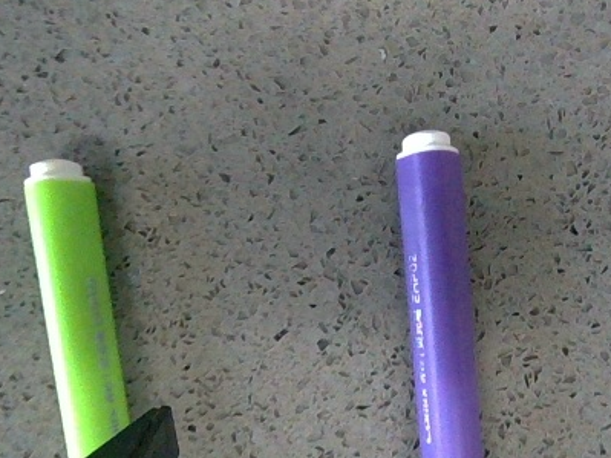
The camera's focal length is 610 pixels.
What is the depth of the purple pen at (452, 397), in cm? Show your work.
Real span ≈ 1.5 cm
Edge pixels: (416, 400), (477, 396)
Span in pixels = √((477 - 416)² + (400 - 396)²) = 61 px
Distance from the camera = focal length × real span / span in pixels = 610 × 1.5 / 61 = 15.0 cm
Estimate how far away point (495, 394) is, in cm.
15.4
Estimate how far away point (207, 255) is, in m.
0.15
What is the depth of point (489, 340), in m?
0.15
